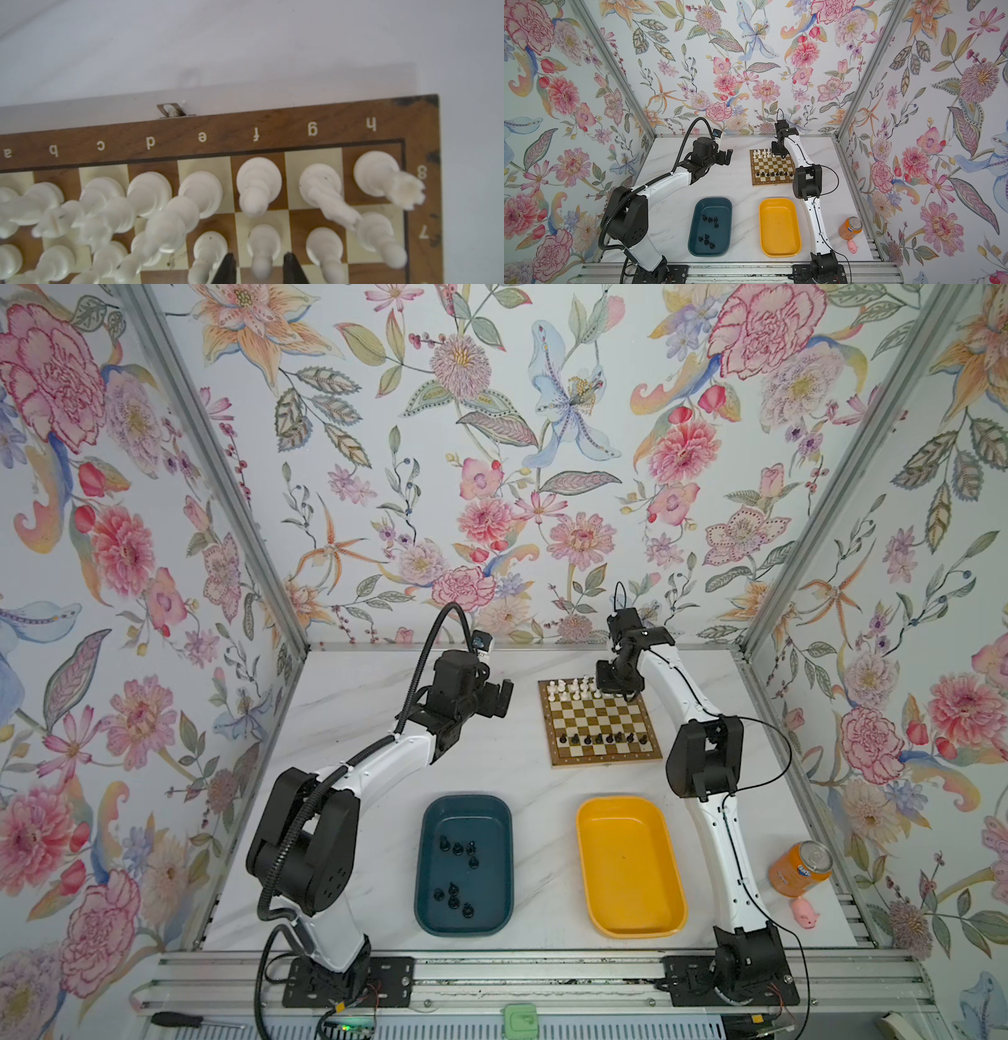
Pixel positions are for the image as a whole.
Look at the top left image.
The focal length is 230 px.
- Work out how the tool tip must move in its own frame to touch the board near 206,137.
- You'd move 22 mm left, 37 mm up and 35 mm forward.
